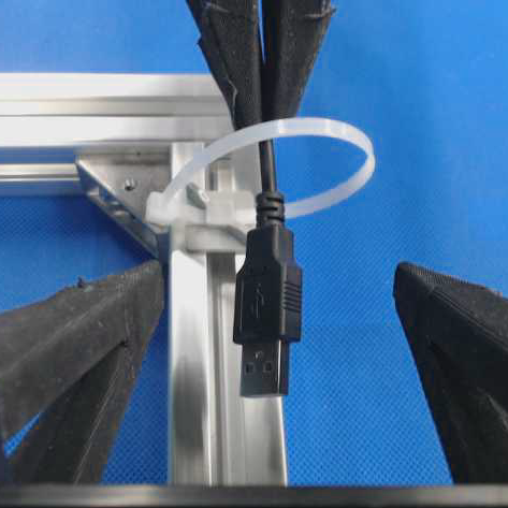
(1) Estimate the actual length of the plug located at <271, 276>. Roughly is fine.
Solution: 5 cm.
(2) With the gripper opened to 3 cm, will the plug located at <271, 276> fit between the fingers?
Solution: Yes.
